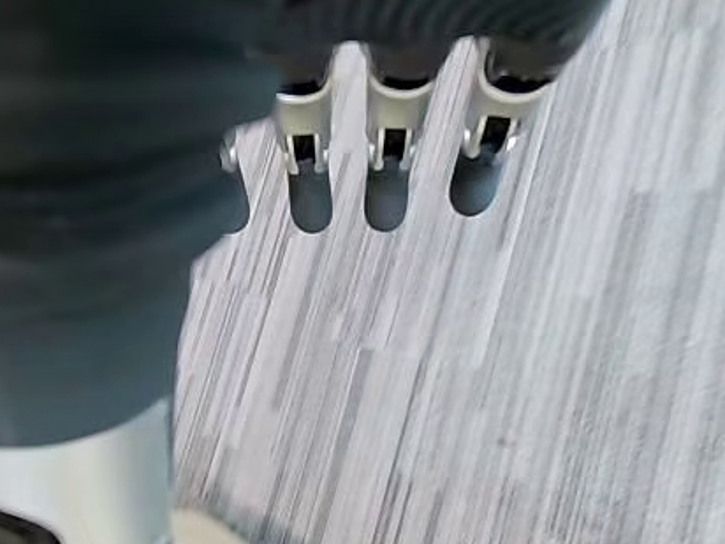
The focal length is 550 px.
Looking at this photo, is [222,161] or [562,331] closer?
[222,161]

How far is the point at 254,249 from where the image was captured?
1182 mm

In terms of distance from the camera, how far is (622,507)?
0.619 meters

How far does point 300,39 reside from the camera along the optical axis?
0.076 m

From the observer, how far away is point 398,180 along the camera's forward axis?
17.3cm

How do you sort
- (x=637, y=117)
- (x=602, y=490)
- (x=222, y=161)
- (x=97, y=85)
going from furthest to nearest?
(x=637, y=117)
(x=602, y=490)
(x=222, y=161)
(x=97, y=85)

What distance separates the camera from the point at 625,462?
0.632 metres

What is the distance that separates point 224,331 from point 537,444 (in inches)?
27.15

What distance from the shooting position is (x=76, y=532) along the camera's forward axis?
58mm

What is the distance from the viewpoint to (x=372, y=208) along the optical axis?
18.5cm

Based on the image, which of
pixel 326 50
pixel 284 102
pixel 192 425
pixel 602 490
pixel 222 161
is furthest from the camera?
pixel 192 425

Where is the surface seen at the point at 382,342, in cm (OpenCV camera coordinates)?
(3.1, 11.3, 88.5)

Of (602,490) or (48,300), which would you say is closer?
(48,300)

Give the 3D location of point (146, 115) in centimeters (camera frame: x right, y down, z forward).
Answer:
(-1.8, -1.3, 4.7)

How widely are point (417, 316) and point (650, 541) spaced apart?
1.309 feet

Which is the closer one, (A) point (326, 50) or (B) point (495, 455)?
(A) point (326, 50)

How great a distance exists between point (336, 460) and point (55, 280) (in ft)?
2.862

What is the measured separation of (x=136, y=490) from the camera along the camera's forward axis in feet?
0.202

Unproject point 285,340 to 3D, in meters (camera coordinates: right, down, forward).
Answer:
(-0.142, 0.129, 1.025)

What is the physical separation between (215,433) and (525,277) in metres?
0.664

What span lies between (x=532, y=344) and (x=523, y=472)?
0.159 m

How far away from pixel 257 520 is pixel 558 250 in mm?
644

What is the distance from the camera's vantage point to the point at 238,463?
39.31 inches
